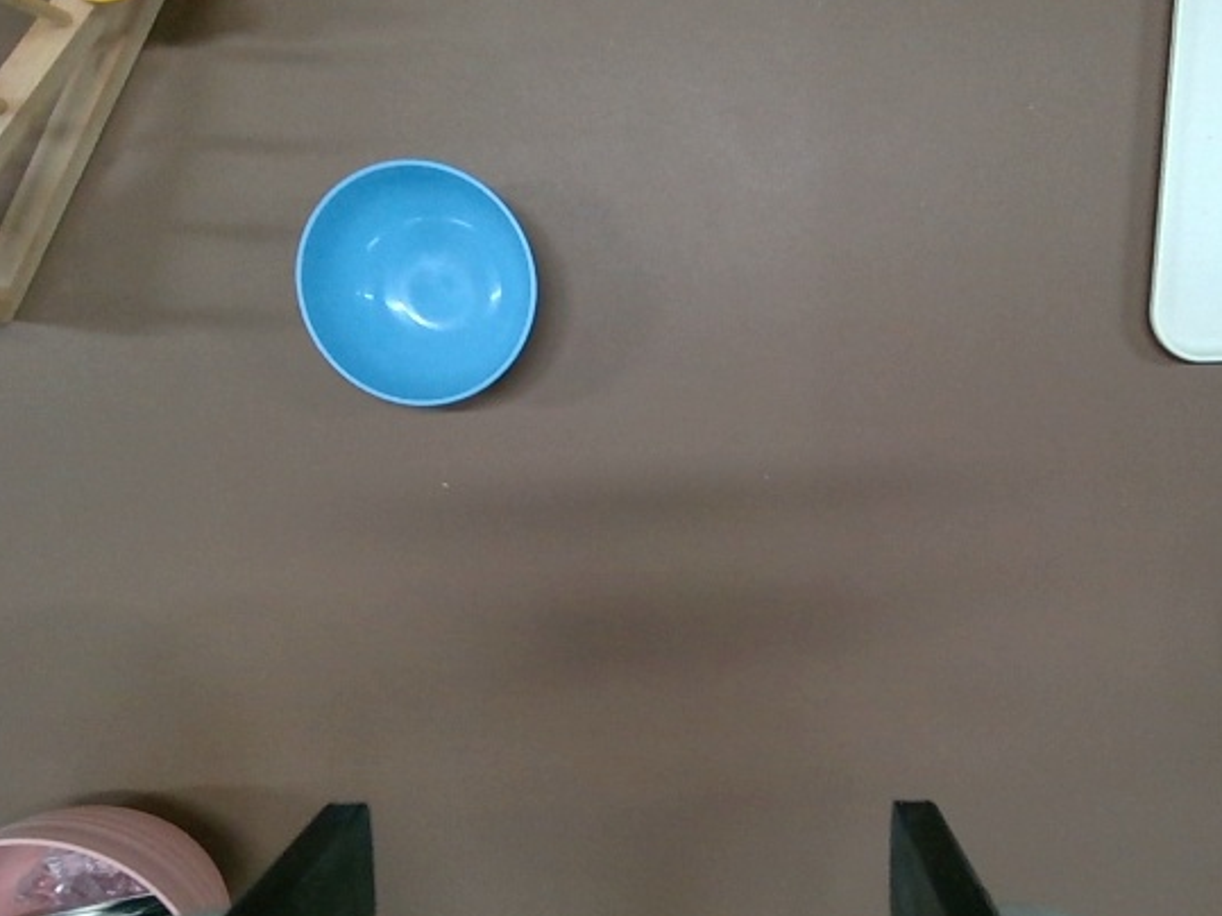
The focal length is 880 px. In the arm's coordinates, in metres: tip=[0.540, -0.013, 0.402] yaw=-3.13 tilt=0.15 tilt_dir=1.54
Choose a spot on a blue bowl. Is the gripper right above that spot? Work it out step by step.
Blue bowl: pixel (413, 264)
Going straight down, the gripper lands at: (677, 435)
Error right in the image ≈ -0.154 m
Error up in the image ≈ 0.108 m
Image right, in the arm's axes = (cos(yaw), sin(yaw)) = (cos(-3.13), sin(-3.13)) = (-1.000, -0.012)
Image up, in the arm's axes = (-sin(yaw), cos(yaw)) = (0.012, -1.000)
Move = error right × image right + error up × image up = -0.154 × (-1.000, -0.012) + 0.108 × (0.012, -1.000) = (0.155, -0.106) m
Goal = tip + move = (0.540, -0.013) + (0.155, -0.106) = (0.695, -0.119) m
Length of the move = √(0.155² + (-0.106)²) = 0.188 m
Lined up (within 0.02 m)? 0.188 ≥ 0.02, so no
